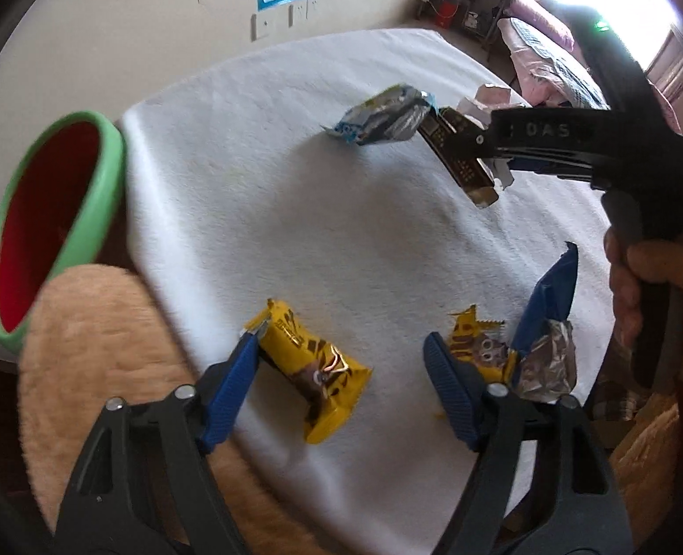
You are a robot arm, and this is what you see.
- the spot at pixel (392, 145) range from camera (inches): 7.9
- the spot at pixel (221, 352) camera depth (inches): 5.4
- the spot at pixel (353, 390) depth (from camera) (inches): 4.8
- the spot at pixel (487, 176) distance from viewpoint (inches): 5.5
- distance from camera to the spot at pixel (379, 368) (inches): 5.8
